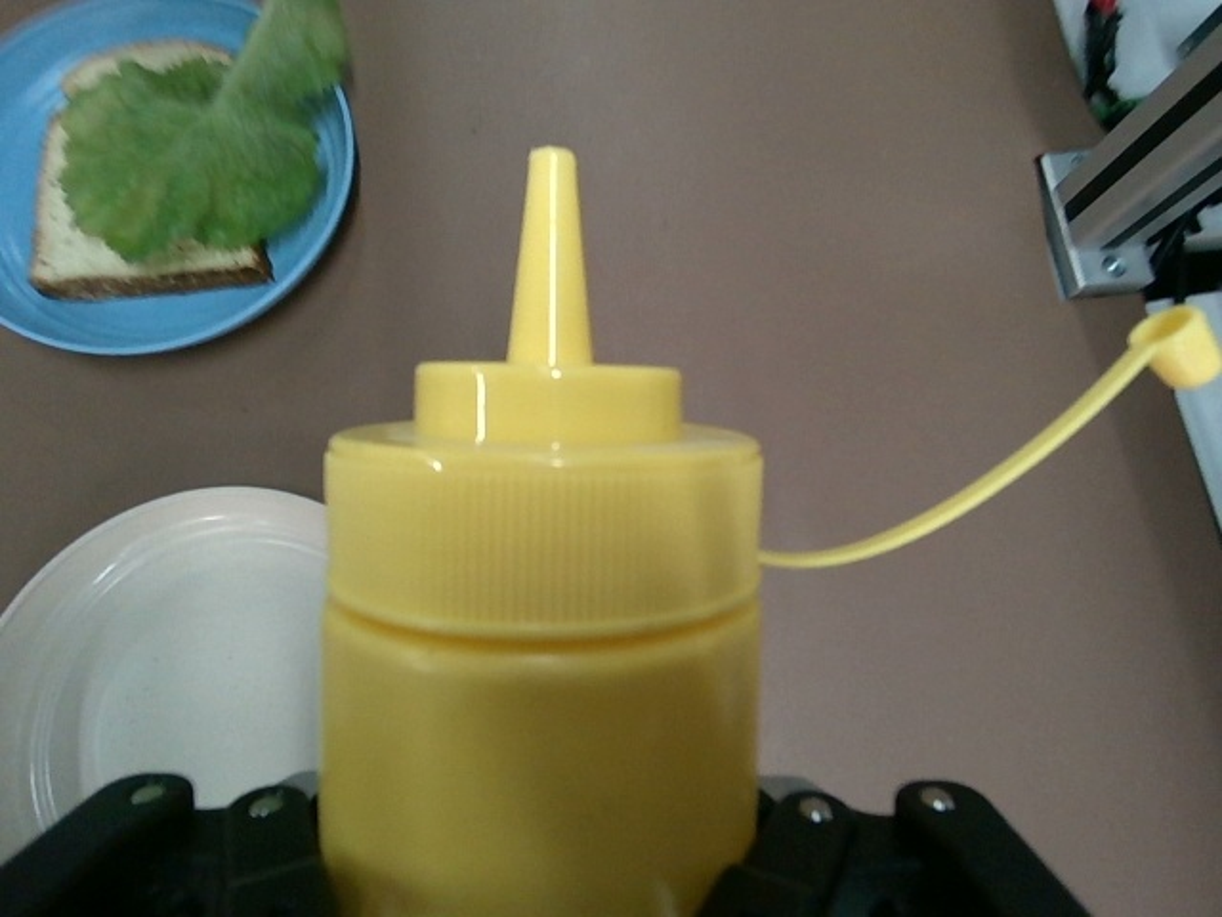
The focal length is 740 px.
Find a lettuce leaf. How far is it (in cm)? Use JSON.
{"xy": [197, 151], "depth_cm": 33.7}
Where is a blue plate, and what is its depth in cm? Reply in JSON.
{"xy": [58, 39], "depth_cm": 36.6}
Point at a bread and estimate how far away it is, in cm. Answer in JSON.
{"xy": [73, 266], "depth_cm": 34.3}
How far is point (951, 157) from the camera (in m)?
0.394
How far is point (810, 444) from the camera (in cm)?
35.5
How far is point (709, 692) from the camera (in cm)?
9.7
